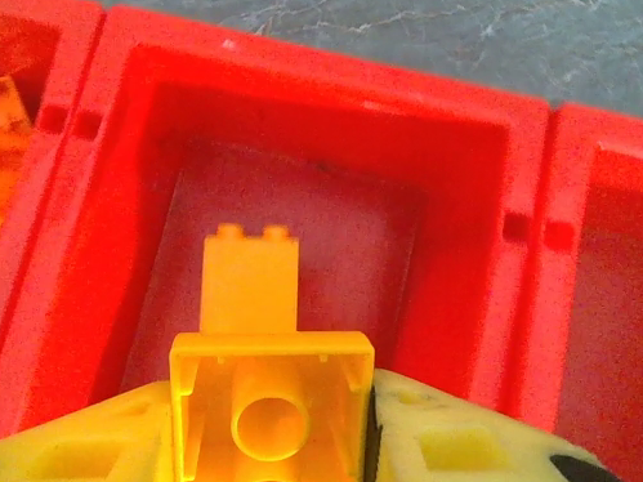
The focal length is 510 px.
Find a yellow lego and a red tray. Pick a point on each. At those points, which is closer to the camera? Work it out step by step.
Yellow lego: pixel (269, 398), depth ≈ 8.7 cm
Red tray: pixel (602, 366), depth ≈ 19.1 cm
Compare the depths: 8.7 < 19.1
Answer: yellow lego
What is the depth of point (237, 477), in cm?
8.8
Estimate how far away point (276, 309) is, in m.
0.136
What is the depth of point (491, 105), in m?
0.129
